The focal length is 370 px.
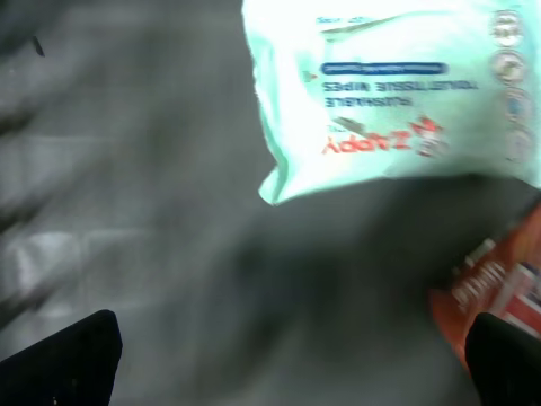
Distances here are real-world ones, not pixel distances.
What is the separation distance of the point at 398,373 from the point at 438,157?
10.0cm

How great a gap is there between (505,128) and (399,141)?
50 millimetres

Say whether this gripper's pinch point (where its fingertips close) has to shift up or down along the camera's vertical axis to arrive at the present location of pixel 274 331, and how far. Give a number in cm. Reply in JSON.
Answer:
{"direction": "down", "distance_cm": 2.2}

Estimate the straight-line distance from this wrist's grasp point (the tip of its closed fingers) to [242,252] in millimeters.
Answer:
66

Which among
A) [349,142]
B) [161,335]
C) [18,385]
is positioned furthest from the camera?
[161,335]

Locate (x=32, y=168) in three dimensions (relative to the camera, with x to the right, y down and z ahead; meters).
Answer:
(-0.094, -0.014, 0.148)

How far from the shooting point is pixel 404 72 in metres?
0.139

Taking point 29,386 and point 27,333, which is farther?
point 27,333

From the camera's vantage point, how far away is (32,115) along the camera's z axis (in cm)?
14.7

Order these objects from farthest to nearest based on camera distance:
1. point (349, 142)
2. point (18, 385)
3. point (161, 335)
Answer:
point (161, 335) → point (349, 142) → point (18, 385)

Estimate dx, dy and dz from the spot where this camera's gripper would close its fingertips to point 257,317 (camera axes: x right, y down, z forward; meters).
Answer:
(-0.010, 0.016, 0.064)

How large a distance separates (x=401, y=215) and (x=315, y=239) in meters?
0.041

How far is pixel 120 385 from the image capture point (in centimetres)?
15.5

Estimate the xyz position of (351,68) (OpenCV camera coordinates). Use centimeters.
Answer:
(3.1, -5.1, 13.7)

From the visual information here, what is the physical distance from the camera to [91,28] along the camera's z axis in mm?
148

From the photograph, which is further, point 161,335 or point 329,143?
point 161,335

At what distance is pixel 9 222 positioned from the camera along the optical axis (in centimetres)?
14.8

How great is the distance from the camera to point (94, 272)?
153mm

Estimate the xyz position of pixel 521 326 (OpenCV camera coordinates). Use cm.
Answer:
(10.9, 5.3, 15.1)

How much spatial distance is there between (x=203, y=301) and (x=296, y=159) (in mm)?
72

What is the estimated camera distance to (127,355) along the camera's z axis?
0.155m

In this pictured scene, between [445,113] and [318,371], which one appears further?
[318,371]

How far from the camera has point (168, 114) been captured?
0.152 meters

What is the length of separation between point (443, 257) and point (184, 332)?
0.394 ft

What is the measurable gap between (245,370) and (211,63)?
131 mm

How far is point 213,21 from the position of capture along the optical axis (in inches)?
5.96

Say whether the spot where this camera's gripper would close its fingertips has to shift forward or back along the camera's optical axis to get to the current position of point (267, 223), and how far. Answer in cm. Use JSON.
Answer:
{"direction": "forward", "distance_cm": 6.3}
